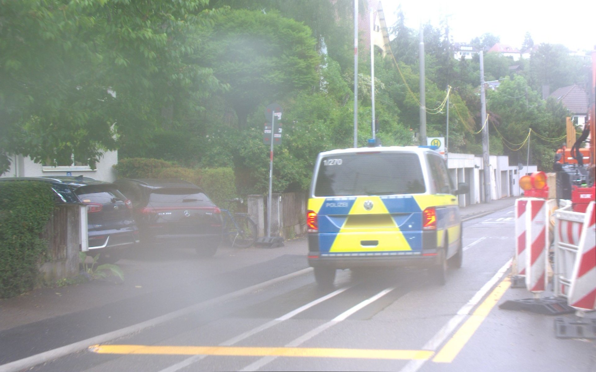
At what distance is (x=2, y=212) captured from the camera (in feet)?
43.4

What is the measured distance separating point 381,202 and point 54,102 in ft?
14.4

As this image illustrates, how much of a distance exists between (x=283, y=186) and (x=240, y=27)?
13.6 ft

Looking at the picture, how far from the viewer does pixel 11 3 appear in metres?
11.1

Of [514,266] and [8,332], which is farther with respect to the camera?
[514,266]

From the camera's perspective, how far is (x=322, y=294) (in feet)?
45.8

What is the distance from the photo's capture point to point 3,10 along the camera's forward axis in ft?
36.8

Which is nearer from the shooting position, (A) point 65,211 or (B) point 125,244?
(A) point 65,211

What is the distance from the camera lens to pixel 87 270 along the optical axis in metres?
15.0

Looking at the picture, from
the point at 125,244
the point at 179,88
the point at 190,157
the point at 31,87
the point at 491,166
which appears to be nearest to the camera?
the point at 31,87

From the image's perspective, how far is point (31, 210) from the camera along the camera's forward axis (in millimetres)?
13557

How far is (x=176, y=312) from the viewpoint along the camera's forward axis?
12350mm

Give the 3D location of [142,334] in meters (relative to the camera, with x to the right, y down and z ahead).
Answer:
(-1.57, 1.54, 10.81)

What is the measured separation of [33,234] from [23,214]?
0.36 m

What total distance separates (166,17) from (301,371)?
277 inches

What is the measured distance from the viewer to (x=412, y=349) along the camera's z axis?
9.41 metres

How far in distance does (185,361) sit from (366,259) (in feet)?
16.8

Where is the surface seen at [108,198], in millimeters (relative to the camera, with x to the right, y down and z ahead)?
(-3070, 268, 17445)

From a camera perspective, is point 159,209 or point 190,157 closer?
point 159,209

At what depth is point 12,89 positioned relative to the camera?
11387 millimetres

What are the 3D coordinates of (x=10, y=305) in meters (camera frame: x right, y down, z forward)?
(-3.37, 1.45, 12.56)

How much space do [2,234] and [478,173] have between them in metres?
55.6

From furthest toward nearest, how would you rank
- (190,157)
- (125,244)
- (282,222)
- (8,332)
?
(190,157) > (282,222) > (125,244) > (8,332)
